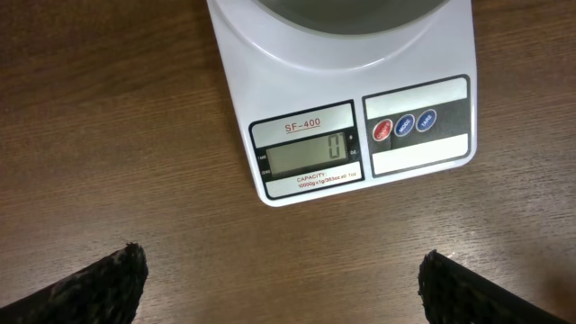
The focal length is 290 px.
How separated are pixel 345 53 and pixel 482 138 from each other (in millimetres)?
125

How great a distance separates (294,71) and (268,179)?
72 mm

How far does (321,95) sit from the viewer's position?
182mm

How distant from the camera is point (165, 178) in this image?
21.6 centimetres

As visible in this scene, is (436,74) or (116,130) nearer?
(436,74)

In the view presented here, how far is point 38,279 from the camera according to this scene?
0.232 meters

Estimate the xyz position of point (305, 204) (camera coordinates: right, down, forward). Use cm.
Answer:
(1.2, 3.2, 22.0)

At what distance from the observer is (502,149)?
0.213 m

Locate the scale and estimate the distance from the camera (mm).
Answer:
(350, 99), 183 mm

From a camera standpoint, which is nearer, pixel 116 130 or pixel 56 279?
pixel 116 130

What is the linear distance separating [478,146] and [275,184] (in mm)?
150

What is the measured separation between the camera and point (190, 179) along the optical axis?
21.6 centimetres

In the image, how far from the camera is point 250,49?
17.1 centimetres

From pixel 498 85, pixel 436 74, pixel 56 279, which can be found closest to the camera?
pixel 436 74

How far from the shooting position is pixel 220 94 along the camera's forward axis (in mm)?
204

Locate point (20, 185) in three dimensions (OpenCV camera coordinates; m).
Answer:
(-0.201, 0.017, 0.216)

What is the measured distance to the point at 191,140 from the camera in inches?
8.28

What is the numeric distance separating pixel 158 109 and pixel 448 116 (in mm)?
196
